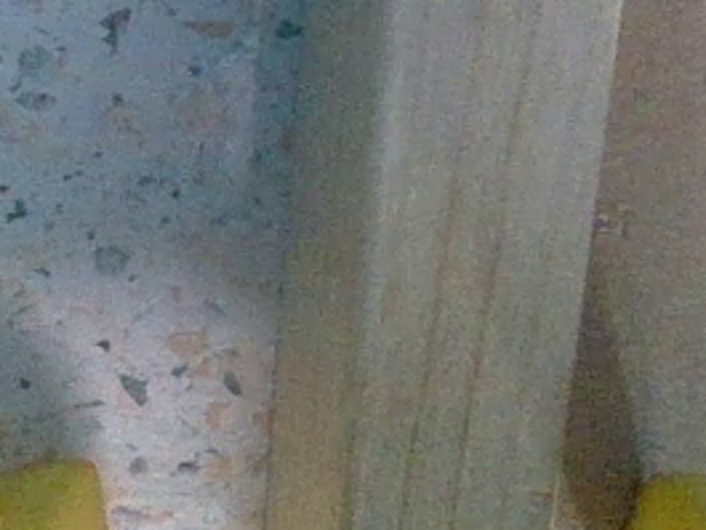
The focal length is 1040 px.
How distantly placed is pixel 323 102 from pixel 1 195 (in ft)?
0.098

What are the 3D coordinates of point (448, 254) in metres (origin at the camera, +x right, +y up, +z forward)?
(0.007, 0.001, 0.075)

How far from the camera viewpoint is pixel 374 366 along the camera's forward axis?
76 mm

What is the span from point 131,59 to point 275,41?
0.042 ft

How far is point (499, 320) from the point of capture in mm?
77

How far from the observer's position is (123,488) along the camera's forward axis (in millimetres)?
102

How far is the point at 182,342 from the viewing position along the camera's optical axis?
99 millimetres

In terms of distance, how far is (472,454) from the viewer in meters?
0.080

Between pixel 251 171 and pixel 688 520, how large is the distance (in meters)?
0.048

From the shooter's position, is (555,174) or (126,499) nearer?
(555,174)

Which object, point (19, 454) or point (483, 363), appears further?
point (19, 454)

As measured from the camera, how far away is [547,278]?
0.077 m

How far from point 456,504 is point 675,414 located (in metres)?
0.040

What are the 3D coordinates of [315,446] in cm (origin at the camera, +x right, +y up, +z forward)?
(-0.3, -1.4, 8.6)

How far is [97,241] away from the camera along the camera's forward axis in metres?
0.094

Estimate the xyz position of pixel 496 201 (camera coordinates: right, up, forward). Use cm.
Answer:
(1.0, 0.5, 7.4)

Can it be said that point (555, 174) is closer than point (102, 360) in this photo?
Yes

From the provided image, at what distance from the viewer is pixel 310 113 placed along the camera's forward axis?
0.088m

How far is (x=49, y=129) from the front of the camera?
90mm

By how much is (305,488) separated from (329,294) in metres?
0.018
